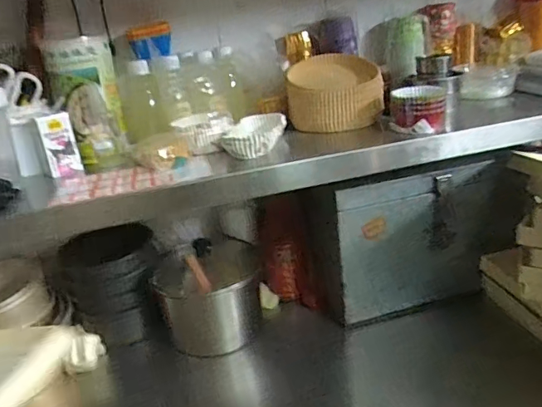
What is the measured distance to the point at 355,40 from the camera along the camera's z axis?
0.816 m

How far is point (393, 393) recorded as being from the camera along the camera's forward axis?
2.698ft

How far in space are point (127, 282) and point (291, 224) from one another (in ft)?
0.973

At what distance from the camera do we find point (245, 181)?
2.831 feet

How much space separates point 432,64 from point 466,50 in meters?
0.162

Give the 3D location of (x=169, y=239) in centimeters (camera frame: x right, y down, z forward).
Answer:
(-18.7, 6.7, 86.4)

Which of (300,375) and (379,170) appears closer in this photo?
(379,170)

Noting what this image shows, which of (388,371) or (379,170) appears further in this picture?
(388,371)

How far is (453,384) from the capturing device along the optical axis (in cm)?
80.5

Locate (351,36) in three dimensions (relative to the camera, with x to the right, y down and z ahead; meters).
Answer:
(0.138, -0.287, 0.810)

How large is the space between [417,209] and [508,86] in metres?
0.278

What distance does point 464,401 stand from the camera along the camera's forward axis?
2.596 ft

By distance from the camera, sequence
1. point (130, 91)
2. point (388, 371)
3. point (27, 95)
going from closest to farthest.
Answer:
point (27, 95), point (130, 91), point (388, 371)

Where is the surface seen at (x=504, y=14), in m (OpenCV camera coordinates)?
(0.431, -0.349, 0.882)

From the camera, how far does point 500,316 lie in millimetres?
771

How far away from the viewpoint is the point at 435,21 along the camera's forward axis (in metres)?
0.851

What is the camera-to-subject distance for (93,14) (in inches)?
29.74

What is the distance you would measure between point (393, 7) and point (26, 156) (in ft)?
2.228

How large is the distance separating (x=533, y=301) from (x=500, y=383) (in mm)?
171

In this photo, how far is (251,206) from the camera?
0.864 metres

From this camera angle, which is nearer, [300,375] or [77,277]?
[77,277]

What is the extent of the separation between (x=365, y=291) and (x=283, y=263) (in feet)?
0.523

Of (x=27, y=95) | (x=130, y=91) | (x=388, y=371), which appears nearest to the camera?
(x=27, y=95)
